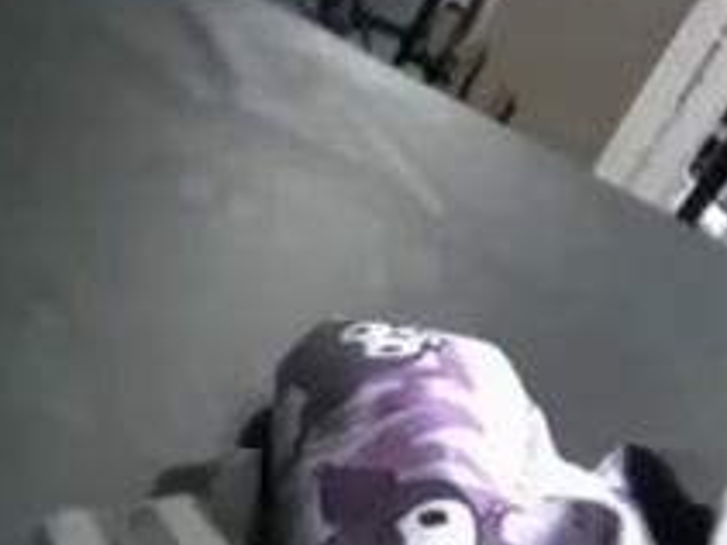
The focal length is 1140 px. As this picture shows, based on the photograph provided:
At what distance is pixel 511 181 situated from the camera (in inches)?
21.60

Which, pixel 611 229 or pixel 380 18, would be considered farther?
pixel 380 18

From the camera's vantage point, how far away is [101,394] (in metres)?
0.270

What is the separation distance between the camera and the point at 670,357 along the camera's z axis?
473mm

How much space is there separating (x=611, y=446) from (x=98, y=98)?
21.3cm

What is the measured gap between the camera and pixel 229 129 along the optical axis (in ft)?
1.413

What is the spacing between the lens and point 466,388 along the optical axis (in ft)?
0.841

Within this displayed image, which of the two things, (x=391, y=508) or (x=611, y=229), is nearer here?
(x=391, y=508)

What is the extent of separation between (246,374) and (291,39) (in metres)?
0.277

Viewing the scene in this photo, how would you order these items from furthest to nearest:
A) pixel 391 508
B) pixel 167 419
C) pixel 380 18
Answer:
pixel 380 18
pixel 167 419
pixel 391 508

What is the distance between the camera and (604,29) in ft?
4.916

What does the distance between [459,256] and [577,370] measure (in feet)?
0.212

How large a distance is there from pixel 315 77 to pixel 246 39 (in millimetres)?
36

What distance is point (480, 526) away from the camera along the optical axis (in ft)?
0.744

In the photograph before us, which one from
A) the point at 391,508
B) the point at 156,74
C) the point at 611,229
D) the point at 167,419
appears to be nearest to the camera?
the point at 391,508

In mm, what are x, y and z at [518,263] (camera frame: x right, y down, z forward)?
(65, -4, 468)

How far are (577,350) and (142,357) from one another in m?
0.197

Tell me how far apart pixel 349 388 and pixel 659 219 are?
0.407 metres

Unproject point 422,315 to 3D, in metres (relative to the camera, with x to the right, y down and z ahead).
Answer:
(0.020, 0.014, 0.387)

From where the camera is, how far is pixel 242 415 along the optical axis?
0.961 ft

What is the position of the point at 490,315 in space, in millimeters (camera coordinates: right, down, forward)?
(47, 15, 415)

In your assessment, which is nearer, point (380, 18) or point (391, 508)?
point (391, 508)

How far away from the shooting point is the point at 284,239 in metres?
0.380
